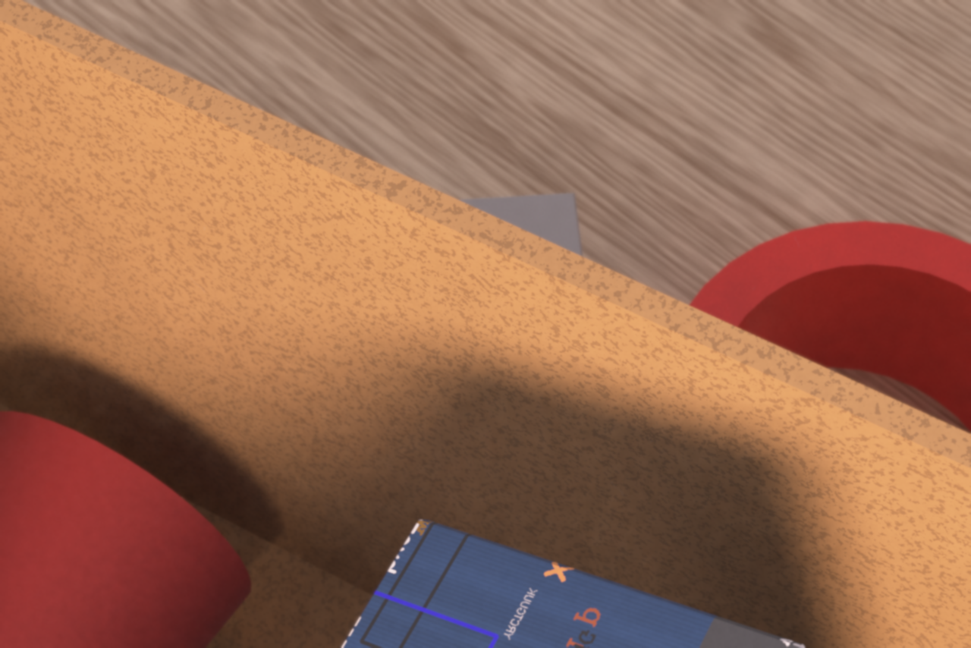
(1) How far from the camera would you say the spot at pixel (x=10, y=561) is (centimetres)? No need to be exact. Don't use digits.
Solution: thirty-seven centimetres
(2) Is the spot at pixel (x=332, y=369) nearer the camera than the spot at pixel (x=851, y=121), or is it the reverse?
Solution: the spot at pixel (x=332, y=369)
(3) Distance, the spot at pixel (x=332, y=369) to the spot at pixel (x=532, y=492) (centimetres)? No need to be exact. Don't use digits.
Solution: four centimetres
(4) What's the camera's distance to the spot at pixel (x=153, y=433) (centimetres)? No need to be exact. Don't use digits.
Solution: forty-three centimetres
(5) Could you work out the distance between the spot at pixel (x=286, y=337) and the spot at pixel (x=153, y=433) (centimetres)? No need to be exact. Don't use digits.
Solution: nine centimetres
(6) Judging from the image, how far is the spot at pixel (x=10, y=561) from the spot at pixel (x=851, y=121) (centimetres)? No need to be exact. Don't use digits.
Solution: twenty-six centimetres
